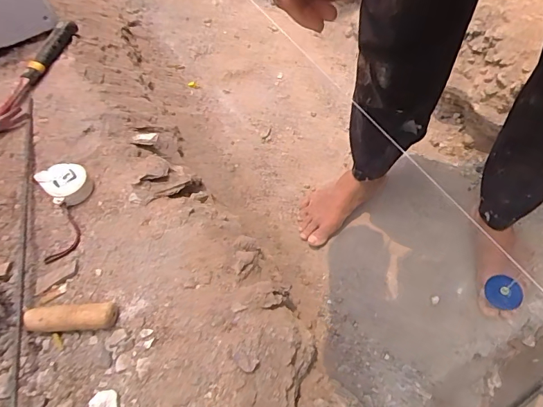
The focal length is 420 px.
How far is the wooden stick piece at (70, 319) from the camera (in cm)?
54.2
